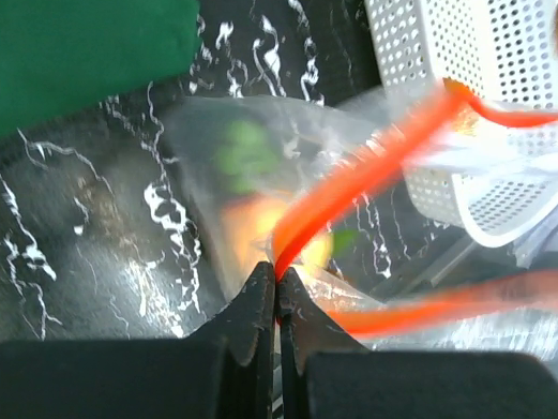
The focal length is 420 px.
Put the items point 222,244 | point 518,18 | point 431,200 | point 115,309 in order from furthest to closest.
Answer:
point 518,18 > point 431,200 > point 222,244 > point 115,309

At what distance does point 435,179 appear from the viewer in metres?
0.404

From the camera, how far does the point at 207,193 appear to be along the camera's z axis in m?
0.339

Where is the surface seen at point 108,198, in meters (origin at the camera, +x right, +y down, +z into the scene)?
(-0.121, -0.008, 0.298)

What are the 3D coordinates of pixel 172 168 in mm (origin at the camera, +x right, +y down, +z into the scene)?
(-81, -31, 322)

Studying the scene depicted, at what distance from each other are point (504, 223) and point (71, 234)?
0.419m

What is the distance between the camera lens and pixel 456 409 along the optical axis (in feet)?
0.102

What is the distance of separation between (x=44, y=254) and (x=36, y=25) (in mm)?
142

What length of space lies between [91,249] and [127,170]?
6.1 cm

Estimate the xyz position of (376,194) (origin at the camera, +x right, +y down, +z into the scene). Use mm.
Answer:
(104, -16, 443)

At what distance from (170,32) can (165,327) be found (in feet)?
0.717

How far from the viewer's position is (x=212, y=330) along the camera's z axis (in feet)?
0.283

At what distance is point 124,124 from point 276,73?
5.52 inches

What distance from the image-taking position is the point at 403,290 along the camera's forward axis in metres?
0.476

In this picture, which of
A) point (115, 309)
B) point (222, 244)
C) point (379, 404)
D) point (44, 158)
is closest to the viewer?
point (379, 404)

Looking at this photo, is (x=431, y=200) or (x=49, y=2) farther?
(x=431, y=200)

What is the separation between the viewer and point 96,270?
296 mm

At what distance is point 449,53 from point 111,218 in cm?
41.6

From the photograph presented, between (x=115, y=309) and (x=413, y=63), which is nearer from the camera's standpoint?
(x=115, y=309)

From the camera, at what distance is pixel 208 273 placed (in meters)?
0.342

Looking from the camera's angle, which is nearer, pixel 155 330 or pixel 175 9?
pixel 175 9

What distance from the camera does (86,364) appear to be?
3.3 centimetres

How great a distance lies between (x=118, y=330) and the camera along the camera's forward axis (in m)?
0.306
